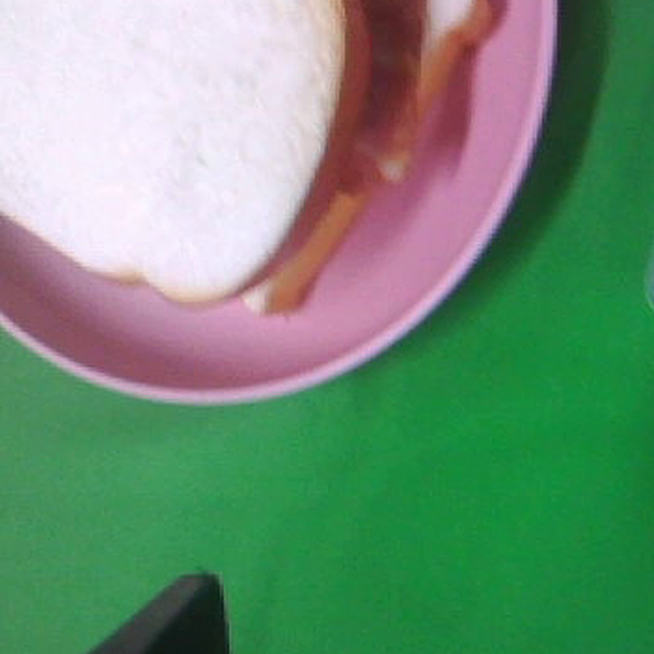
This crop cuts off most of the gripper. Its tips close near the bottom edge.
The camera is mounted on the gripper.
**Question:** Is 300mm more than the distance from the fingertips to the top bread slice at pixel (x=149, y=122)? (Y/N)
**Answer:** Y

